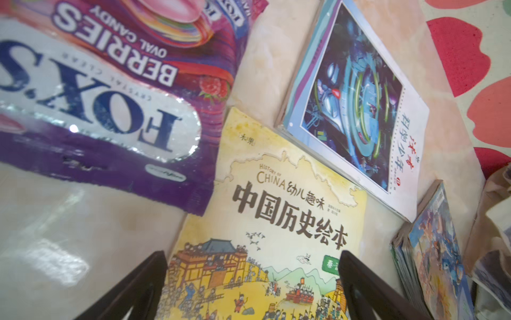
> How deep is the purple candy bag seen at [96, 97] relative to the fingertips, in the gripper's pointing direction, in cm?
2.6
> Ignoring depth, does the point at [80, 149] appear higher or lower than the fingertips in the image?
Higher.
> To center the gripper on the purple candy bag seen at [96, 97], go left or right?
left
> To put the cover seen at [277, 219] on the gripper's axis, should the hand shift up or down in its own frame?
down
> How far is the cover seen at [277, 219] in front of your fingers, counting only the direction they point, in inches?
2.2
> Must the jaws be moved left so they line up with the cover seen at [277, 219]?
No.
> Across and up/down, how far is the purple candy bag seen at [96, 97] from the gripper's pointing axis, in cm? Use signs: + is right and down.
[-7.5, -7.3]
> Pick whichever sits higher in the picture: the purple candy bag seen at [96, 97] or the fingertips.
The purple candy bag seen at [96, 97].
